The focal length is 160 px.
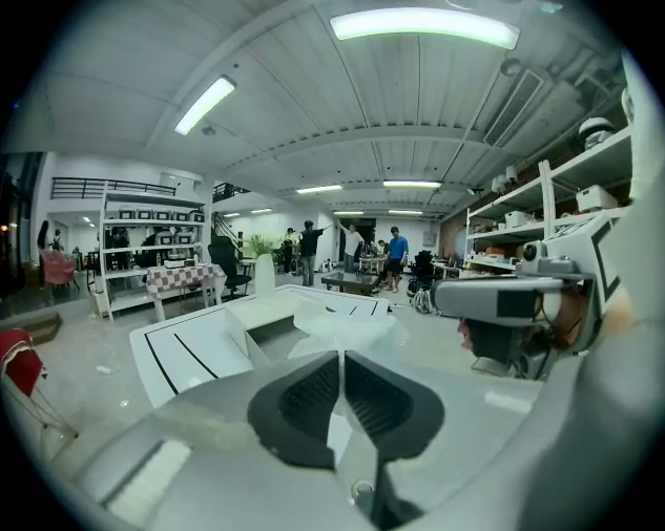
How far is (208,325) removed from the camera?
0.370 m

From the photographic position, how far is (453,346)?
4.633ft

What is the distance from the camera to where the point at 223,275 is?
1.717m

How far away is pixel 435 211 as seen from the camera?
4123 mm

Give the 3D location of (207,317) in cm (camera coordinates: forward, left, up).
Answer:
(41.5, 39.8, -16.3)

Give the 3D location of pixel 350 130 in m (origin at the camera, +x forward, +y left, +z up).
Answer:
(1.908, -0.250, 1.973)

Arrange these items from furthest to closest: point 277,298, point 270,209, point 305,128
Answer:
1. point 270,209
2. point 305,128
3. point 277,298

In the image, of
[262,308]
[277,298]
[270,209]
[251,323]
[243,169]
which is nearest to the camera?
[251,323]

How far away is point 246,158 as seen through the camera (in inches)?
107.29

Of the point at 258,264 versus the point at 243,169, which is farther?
the point at 243,169

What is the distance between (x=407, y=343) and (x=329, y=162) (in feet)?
11.066

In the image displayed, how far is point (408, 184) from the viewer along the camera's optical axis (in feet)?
9.011

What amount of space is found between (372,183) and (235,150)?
10.111ft

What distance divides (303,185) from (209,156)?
239.8 centimetres

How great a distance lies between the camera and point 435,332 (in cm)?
176.5

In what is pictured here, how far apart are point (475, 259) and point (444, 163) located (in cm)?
182.5

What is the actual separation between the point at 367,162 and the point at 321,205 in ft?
7.321

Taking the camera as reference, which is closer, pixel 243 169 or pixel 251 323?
pixel 251 323

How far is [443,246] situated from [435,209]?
3.814 ft

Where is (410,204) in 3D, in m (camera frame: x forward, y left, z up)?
(4.342, -2.339, 1.875)

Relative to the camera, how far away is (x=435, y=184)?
2.523 m

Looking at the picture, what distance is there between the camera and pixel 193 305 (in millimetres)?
1977

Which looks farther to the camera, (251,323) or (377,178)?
(377,178)
